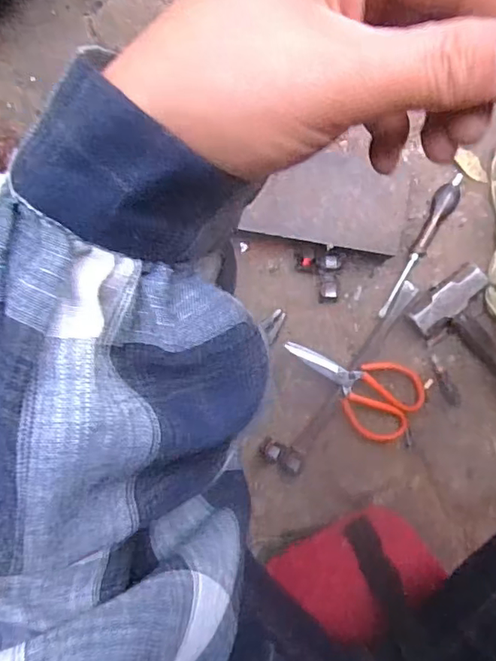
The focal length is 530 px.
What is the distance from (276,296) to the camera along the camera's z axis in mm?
732

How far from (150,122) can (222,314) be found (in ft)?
0.24

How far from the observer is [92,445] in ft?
0.50

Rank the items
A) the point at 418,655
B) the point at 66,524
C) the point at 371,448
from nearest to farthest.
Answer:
1. the point at 66,524
2. the point at 418,655
3. the point at 371,448

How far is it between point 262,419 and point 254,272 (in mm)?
209

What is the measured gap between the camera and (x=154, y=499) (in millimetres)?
201

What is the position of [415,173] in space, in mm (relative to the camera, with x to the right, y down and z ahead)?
(226, -213, 717)

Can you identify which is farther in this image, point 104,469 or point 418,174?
point 418,174

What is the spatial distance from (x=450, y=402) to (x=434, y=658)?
37.6cm

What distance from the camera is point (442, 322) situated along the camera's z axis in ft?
2.26

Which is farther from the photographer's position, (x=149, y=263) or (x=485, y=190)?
(x=485, y=190)

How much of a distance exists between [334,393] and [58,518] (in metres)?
0.60

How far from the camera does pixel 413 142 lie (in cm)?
71.6

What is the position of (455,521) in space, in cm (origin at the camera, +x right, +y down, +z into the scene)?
(28.2, 26.1, 72.2)

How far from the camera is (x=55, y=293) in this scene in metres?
0.15

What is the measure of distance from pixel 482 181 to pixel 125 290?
2.200 ft

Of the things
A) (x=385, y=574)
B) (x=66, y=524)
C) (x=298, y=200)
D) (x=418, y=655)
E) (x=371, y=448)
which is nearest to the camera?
(x=66, y=524)

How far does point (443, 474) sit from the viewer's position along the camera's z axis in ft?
2.38

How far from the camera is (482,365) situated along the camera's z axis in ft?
2.37

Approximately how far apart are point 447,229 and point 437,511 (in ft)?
1.26

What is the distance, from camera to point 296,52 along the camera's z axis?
0.425ft

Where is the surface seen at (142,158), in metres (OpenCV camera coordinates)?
(-0.028, -0.045, 0.140)

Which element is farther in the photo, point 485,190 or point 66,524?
point 485,190
